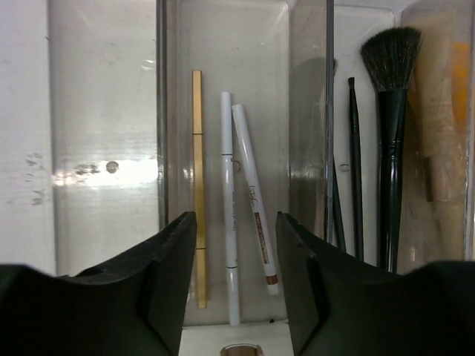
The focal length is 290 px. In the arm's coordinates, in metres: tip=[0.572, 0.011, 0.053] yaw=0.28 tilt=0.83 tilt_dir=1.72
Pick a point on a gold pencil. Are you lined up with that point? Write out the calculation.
Gold pencil: at (198, 186)
Where the gripper would land if lowered vertically: (226, 205)
Gap right in the image ≈ -0.018 m
Gap up in the image ≈ 0.013 m
Image right, in the arm's axes = (cos(yaw), sin(yaw)) = (cos(0.28), sin(0.28)) = (0.961, 0.276)
Image up, in the arm's axes = (-sin(yaw), cos(yaw)) = (-0.276, 0.961)
Move = gap right · image right + gap up · image up = -0.018 · (0.961, 0.276) + 0.013 · (-0.276, 0.961) = (-0.021, 0.008) m
Target = tip + move = (0.572, 0.011) + (-0.021, 0.008) = (0.551, 0.019) m
Distance to move = √((-0.021)² + 0.008²) = 0.022 m
Lined up (within 0.02 m)? 0.022 ≥ 0.02, so no
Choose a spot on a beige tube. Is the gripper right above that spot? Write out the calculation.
Beige tube: at (439, 142)
Where the gripper would land if lowered vertically: (226, 205)
Gap right in the image ≈ 0.129 m
Gap up in the image ≈ 0.040 m
Image right, in the arm's axes = (cos(yaw), sin(yaw)) = (cos(0.28), sin(0.28)) = (0.961, 0.276)
Image up, in the arm's axes = (-sin(yaw), cos(yaw)) = (-0.276, 0.961)
Move = gap right · image right + gap up · image up = 0.129 · (0.961, 0.276) + 0.040 · (-0.276, 0.961) = (0.113, 0.074) m
Target = tip + move = (0.572, 0.011) + (0.113, 0.074) = (0.685, 0.085) m
Distance to move = √(0.113² + 0.074²) = 0.135 m
Lined up (within 0.02 m)? 0.135 ≥ 0.02, so no
